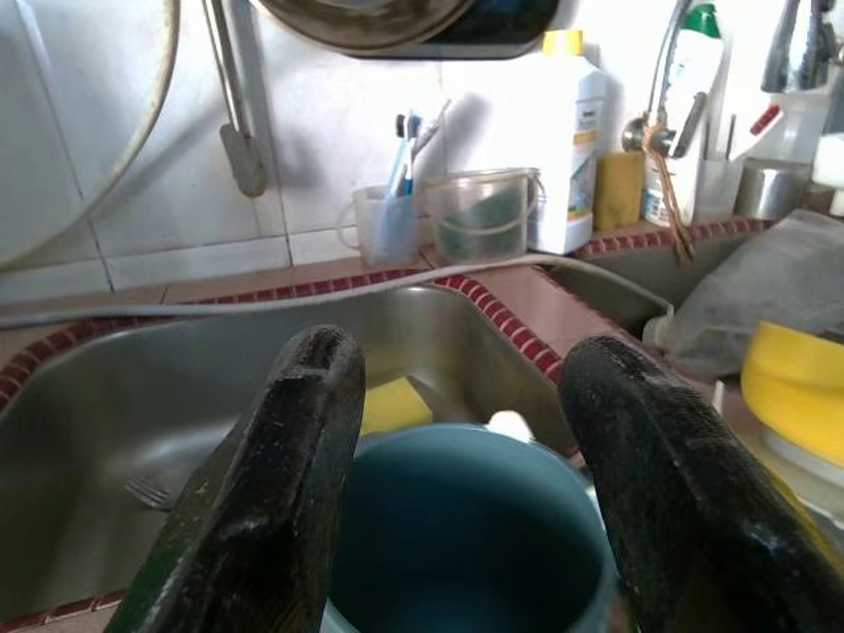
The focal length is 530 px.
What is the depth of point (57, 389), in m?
0.447
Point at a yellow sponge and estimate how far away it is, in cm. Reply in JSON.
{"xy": [393, 408], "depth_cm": 56.1}
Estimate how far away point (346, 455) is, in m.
0.084
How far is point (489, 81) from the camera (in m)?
0.587
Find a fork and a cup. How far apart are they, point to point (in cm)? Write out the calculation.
Fork: pixel (156, 497), depth ≈ 49.5 cm
Cup: pixel (385, 220), depth ≈ 55.1 cm
Offset in the image plane ≈ 34.3 cm
Depth offset = 55.1 − 49.5 = 5.6 cm
Total distance = √(offset in the image plane² + depth offset²) = √(34.3² + 5.6²) = 34.8 cm
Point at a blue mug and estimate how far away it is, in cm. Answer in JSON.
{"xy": [472, 530], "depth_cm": 19.7}
